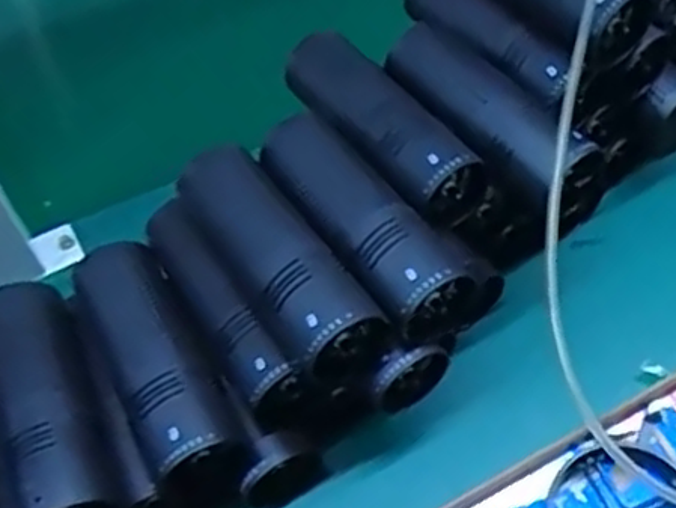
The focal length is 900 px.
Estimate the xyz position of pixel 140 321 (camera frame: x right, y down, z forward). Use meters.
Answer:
(-0.126, 0.044, 0.588)

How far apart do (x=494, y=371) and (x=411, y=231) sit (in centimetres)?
16.8

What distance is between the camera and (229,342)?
21.35 inches

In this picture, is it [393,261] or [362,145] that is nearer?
[393,261]

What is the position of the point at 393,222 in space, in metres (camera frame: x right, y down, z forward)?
(0.032, -0.018, 0.511)

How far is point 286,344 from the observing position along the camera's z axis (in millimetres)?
518

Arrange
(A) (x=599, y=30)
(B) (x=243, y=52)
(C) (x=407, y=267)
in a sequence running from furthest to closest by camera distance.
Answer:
1. (B) (x=243, y=52)
2. (A) (x=599, y=30)
3. (C) (x=407, y=267)

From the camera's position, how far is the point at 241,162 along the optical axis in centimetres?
54.2

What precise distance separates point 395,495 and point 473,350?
0.119m

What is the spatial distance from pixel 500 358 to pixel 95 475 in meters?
0.281

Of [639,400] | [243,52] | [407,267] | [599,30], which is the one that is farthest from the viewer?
[243,52]

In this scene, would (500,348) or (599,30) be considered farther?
(500,348)

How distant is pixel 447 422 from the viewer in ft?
2.012

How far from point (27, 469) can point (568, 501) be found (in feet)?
1.095

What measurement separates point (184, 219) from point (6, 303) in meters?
0.122

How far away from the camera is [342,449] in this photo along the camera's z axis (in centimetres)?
60.6

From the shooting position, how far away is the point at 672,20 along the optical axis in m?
0.630

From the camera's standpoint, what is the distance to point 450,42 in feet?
1.985

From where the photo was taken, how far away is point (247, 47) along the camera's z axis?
900 mm

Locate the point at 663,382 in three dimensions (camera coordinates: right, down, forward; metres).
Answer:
(0.229, 0.090, 0.615)

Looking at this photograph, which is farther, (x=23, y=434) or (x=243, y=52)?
(x=243, y=52)

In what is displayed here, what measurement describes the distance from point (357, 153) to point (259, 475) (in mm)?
206

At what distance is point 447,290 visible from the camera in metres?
0.519
